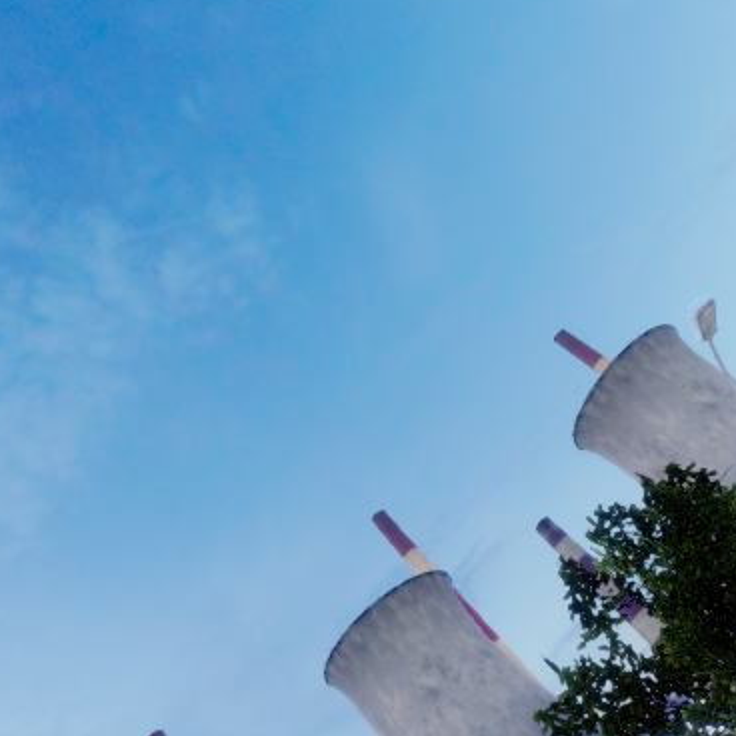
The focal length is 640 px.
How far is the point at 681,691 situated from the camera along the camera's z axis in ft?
49.8

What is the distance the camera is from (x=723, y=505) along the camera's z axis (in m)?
15.1

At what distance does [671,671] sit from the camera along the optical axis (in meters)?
15.9

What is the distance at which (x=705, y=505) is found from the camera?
14.7m

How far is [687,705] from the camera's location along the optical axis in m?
14.4
